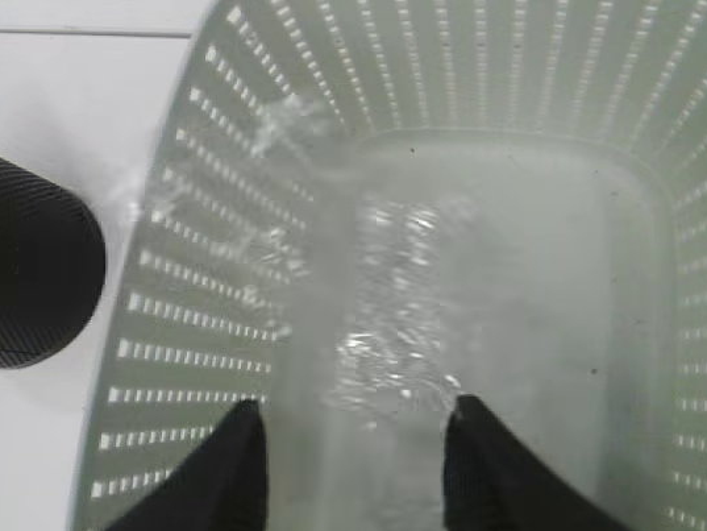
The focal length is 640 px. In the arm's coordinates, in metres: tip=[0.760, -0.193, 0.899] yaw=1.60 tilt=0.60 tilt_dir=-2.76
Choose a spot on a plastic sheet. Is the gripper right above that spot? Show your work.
Plastic sheet: at (387, 331)
Going straight down, the gripper lands at: (416, 393)
Error right in the picture ≈ -0.010 m
Error up in the picture ≈ 0.021 m
Picture right, in the arm's axes = (cos(yaw), sin(yaw)) = (cos(1.60), sin(1.60)) = (-0.029, 1.000)
Picture up, in the arm's axes = (-sin(yaw), cos(yaw)) = (-1.000, -0.029)
Move = error right × picture right + error up × picture up = -0.010 × (-0.029, 1.000) + 0.021 × (-1.000, -0.029) = (-0.021, -0.011) m
Target = tip + move = (0.760, -0.193) + (-0.021, -0.011) = (0.739, -0.204) m
Length of the move = √((-0.021)² + (-0.011)²) = 0.024 m
Lined up (within 0.02 m)? 0.024 ≥ 0.02, so no
